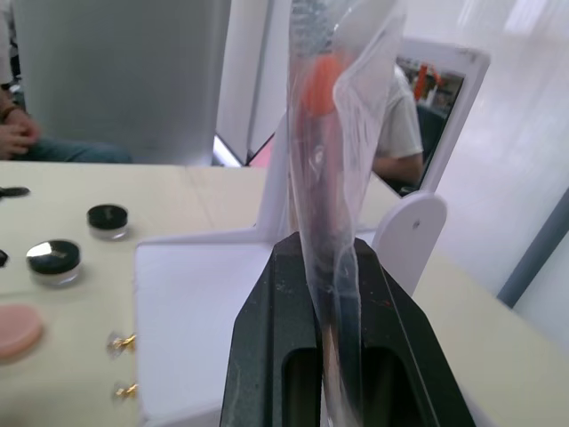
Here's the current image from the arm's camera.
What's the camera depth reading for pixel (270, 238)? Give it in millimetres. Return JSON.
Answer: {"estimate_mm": 334}
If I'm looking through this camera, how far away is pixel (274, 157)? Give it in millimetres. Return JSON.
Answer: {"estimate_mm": 295}
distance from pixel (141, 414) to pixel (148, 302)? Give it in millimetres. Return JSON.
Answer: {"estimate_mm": 80}
